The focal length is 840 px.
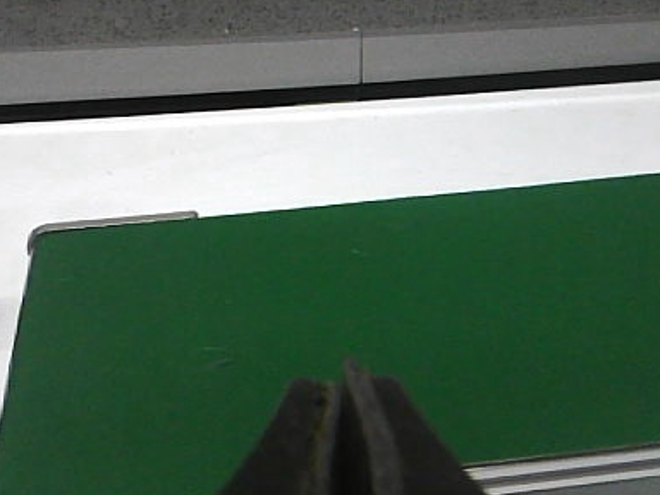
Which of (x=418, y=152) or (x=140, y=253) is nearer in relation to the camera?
(x=140, y=253)

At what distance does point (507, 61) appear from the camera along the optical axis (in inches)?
23.33

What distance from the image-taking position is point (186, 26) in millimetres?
545

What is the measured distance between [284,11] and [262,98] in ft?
0.240

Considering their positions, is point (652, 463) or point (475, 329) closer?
point (652, 463)

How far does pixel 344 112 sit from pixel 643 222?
24.5 centimetres

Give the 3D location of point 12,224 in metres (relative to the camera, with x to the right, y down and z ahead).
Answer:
(-0.190, -0.014, 0.508)

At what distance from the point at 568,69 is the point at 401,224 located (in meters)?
0.269

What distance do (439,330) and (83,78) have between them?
0.337 meters

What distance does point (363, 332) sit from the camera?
0.356m

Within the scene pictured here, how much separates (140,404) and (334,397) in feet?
0.788

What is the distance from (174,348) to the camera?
0.352m

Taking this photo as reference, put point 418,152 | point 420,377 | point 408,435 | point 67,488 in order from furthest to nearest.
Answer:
point 418,152
point 420,377
point 67,488
point 408,435

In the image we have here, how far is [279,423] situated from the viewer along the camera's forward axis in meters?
0.100

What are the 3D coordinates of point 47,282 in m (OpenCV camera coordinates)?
(-0.126, 0.016, 0.379)

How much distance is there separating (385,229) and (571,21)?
0.262 meters

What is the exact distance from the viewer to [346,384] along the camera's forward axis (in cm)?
11.3

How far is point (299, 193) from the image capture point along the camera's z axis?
20.67 inches

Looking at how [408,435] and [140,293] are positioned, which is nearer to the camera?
[408,435]

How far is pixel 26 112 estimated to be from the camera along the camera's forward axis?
23.05 inches

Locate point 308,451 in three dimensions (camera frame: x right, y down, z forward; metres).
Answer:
(-0.002, 0.022, 0.092)

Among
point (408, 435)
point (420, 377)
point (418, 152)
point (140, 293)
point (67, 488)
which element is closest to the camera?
point (408, 435)

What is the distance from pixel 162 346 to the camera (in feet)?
1.157
